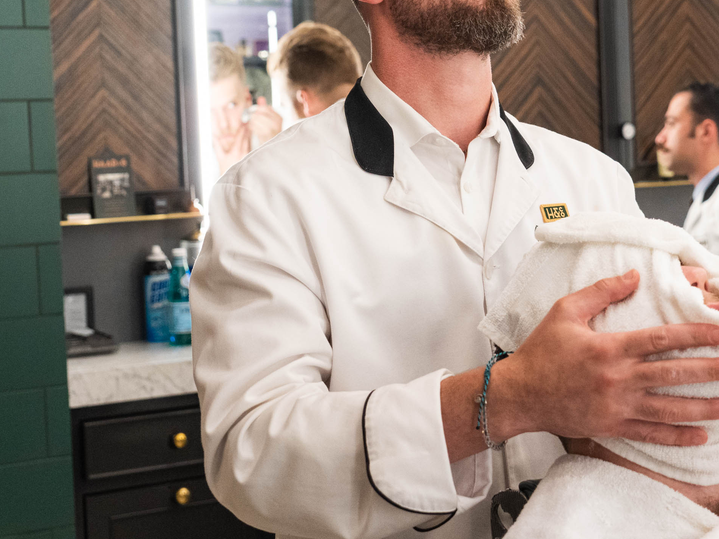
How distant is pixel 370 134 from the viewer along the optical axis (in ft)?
4.81

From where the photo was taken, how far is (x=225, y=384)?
1293 millimetres

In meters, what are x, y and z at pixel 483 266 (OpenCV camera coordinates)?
(0.15, 0.00, 1.45)

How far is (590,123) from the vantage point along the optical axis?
386 centimetres

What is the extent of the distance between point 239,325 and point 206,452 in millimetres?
137

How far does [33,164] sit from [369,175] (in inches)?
54.0

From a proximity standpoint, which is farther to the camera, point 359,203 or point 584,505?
point 359,203

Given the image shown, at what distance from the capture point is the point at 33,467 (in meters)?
2.65

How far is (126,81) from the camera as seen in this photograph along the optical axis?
10.9 ft

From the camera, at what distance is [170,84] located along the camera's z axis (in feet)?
11.1

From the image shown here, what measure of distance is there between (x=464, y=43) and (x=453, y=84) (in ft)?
0.23

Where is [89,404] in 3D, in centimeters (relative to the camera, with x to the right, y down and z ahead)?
(-60, 30, 287)

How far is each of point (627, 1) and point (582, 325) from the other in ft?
9.81

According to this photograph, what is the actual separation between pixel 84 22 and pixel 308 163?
1999 mm

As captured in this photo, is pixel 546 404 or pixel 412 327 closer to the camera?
pixel 546 404

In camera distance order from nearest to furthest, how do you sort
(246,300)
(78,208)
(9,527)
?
(246,300), (9,527), (78,208)

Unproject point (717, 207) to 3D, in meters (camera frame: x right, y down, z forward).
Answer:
(1.06, -0.18, 3.56)

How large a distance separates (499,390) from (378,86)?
503mm

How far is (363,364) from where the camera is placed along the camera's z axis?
1.39m

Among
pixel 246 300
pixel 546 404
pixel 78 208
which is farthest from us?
pixel 78 208

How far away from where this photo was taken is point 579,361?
110 cm

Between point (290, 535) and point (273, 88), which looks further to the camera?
point (273, 88)

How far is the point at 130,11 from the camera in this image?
330cm
